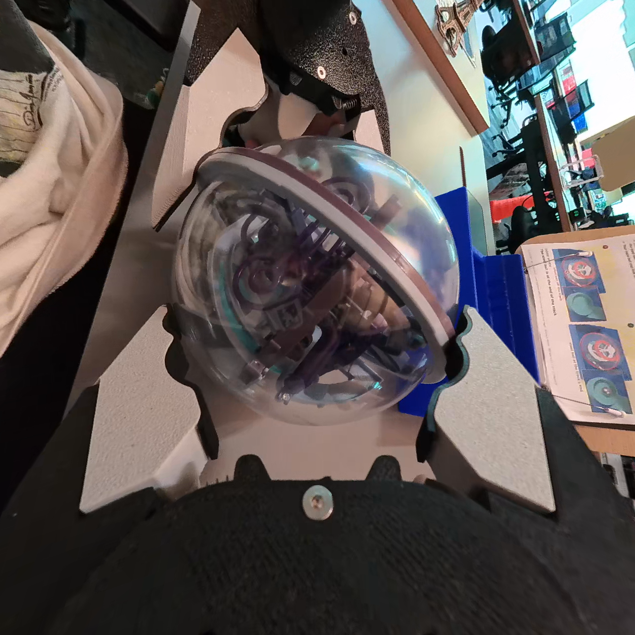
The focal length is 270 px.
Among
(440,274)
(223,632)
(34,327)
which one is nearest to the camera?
(223,632)

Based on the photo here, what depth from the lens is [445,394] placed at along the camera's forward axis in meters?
0.08

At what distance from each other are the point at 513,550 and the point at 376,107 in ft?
0.74

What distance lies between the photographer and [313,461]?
0.24 m

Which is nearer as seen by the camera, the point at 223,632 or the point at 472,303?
the point at 223,632

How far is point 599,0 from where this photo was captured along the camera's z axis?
12.953 feet

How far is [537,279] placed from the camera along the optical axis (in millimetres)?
432

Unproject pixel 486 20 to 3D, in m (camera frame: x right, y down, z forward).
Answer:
(2.037, -3.567, 3.201)

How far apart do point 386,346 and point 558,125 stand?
5.31m

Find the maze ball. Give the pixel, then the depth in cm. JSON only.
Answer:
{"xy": [309, 281], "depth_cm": 9.9}

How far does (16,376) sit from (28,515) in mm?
184

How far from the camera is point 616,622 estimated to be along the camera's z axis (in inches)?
1.58

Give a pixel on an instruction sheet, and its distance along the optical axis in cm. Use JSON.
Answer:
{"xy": [584, 326], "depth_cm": 40.1}

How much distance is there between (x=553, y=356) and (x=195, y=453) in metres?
0.51

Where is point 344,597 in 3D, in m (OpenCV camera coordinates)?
(0.004, 0.041, 0.039)

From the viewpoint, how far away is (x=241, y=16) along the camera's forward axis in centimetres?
12.9

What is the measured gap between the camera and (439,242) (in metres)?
0.11

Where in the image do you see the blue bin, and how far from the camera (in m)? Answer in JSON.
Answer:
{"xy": [498, 292], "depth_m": 0.453}

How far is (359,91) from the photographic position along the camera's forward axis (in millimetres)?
168

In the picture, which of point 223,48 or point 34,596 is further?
point 223,48
